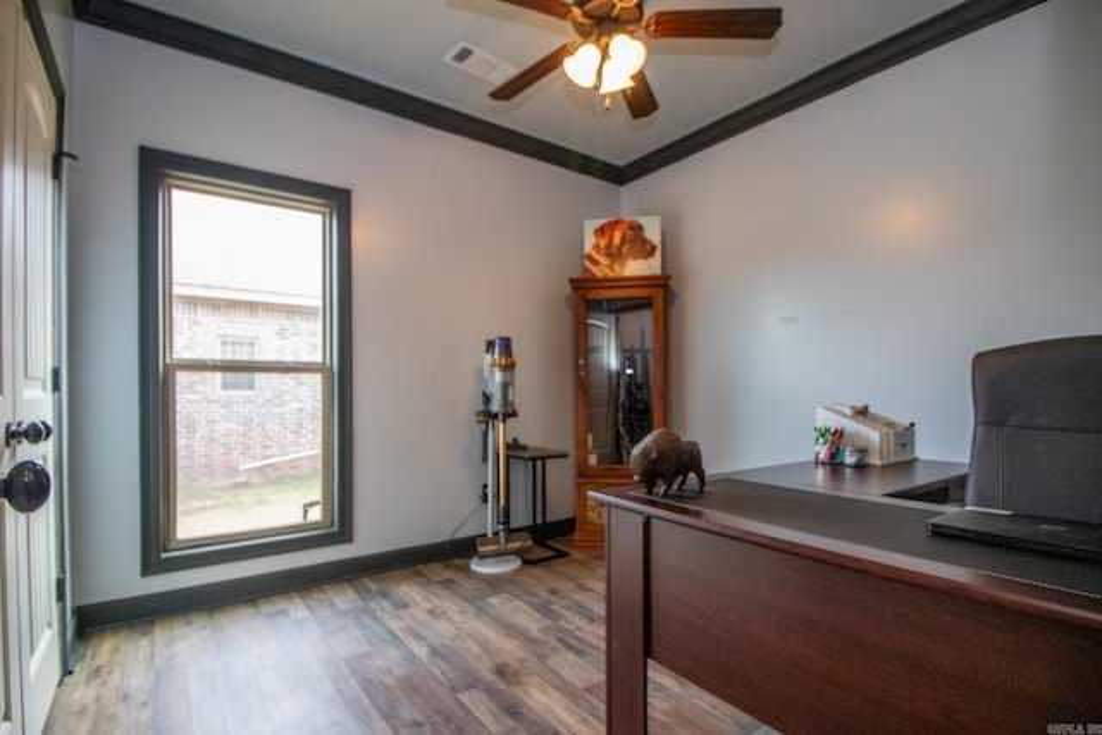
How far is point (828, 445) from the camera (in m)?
2.453
